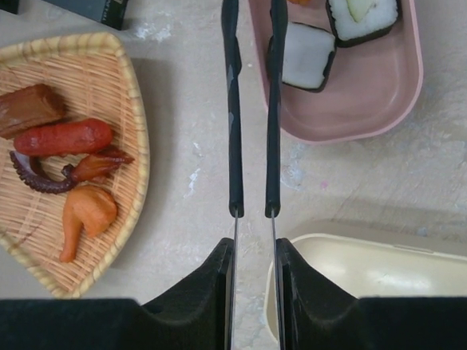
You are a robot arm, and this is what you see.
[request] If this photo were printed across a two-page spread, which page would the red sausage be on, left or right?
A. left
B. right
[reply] A. left
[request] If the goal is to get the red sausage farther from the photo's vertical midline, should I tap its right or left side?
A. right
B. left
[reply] A. right
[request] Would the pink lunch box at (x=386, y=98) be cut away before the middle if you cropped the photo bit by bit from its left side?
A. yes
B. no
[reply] B. no
